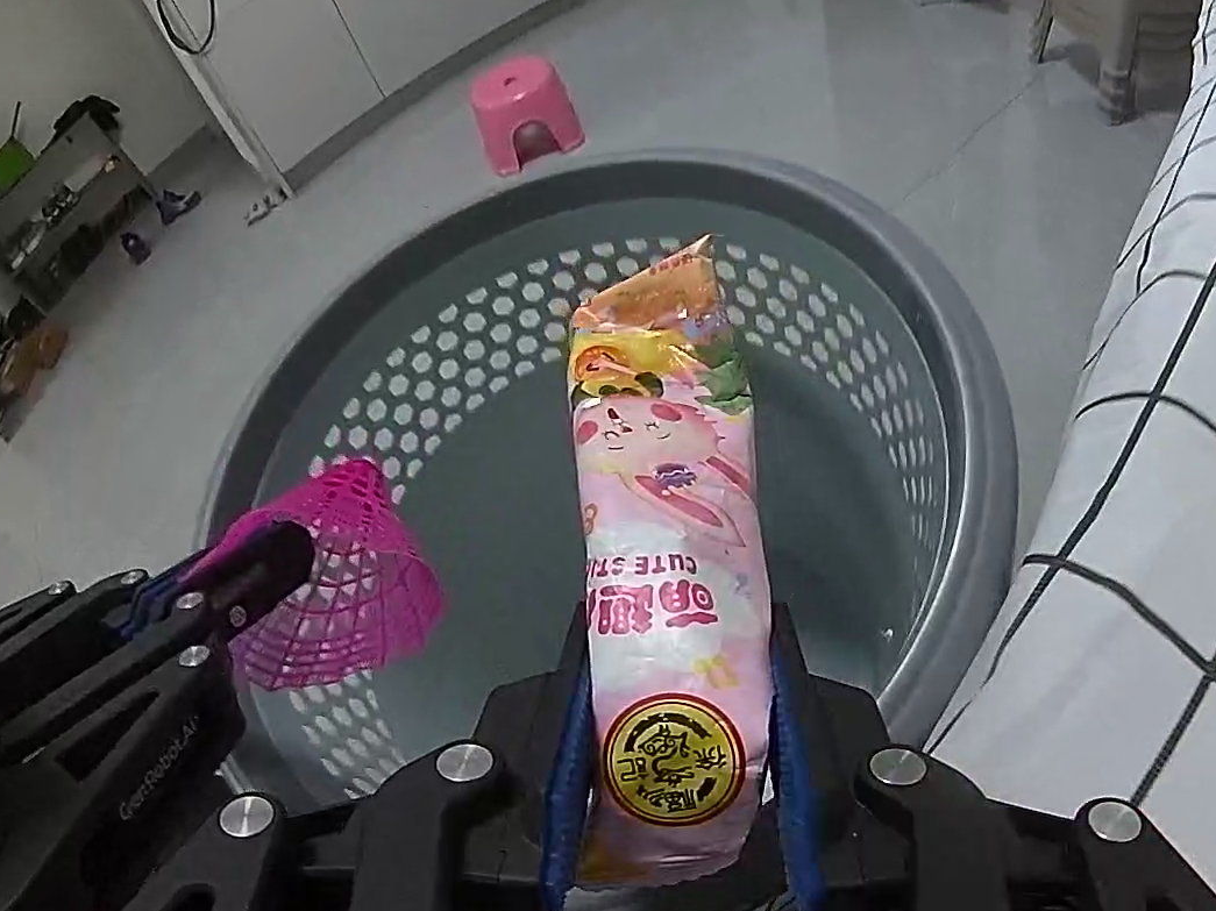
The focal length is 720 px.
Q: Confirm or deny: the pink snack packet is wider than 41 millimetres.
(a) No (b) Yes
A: (a)
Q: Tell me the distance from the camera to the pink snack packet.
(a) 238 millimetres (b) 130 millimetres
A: (b)
